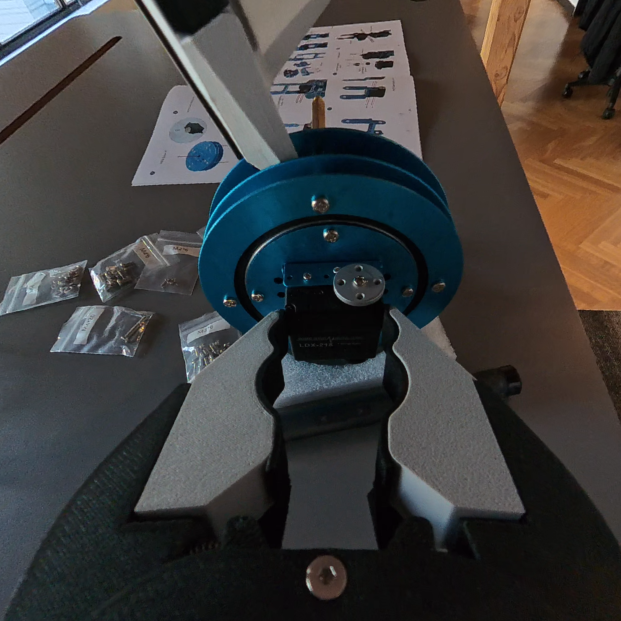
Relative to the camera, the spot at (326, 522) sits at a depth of 15.4 cm.
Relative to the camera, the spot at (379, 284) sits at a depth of 13.2 cm.
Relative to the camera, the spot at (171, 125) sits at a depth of 40.9 cm.
